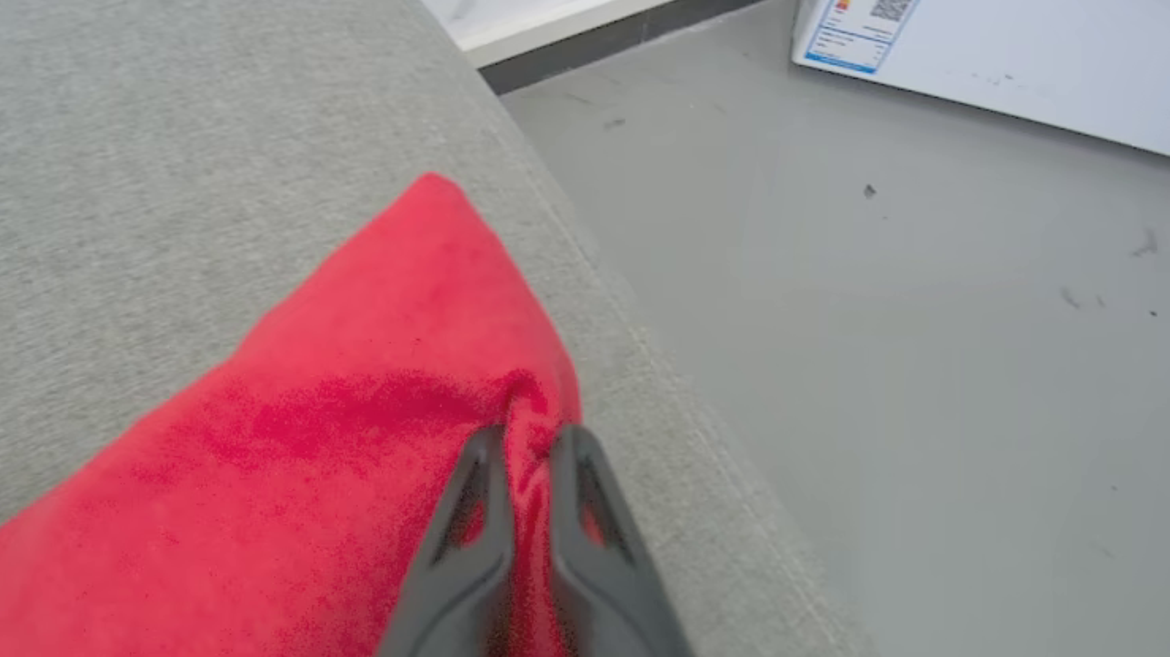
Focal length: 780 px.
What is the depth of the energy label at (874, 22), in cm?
78.0
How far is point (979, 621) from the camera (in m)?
0.536
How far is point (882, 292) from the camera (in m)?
0.679
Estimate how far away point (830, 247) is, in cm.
70.1
